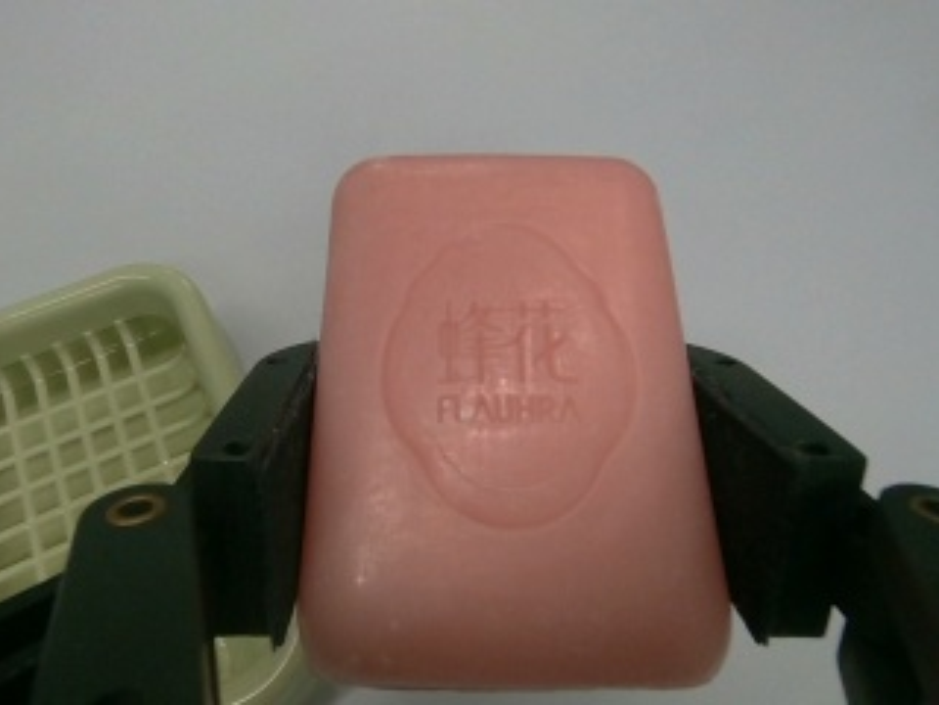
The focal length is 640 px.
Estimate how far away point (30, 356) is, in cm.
17.6
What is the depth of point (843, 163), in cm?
24.3
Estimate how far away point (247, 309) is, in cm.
20.8
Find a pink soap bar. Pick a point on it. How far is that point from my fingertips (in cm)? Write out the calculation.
Where the fingertips would meet: pixel (483, 389), depth ≈ 11.2 cm
Pink soap bar: pixel (514, 568), depth ≈ 7.4 cm
Forward = object depth - fingertip depth = 7.4 - 11.2 = -3.8 cm
Right of the fingertips ≈ 0.0 cm
Down from the fingertips ≈ 1.8 cm
Distance = sqrt(forward^2 + right^2 + down^2) = sqrt((-3.8)^2 + 0.0^2 + 1.8^2) = 4.2 cm
